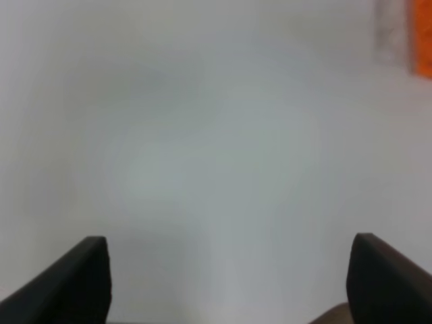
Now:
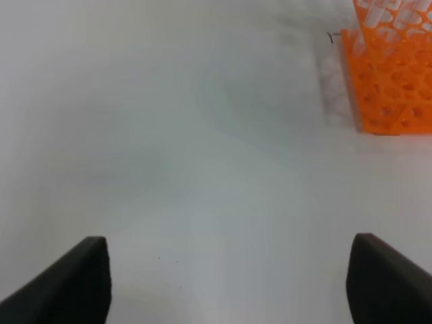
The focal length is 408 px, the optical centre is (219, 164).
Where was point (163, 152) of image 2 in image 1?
[191, 86]
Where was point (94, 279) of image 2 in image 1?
on the gripper
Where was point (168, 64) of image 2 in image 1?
out of view
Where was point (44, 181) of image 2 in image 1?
[57, 111]
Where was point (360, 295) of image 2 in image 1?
on the gripper
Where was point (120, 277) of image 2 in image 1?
[138, 226]
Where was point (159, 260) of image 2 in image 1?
[181, 211]
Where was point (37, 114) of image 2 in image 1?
[49, 29]
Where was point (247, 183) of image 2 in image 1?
[284, 130]
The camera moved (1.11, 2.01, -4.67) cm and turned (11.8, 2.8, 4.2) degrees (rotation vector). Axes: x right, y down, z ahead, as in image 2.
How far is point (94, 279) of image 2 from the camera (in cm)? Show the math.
Match in image 1: it moves with the camera, so can't triangulate
Estimated depth ≈ 10.9 cm
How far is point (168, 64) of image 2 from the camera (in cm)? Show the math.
Match in image 1: out of view, so can't triangulate
Estimated depth ≈ 49.0 cm
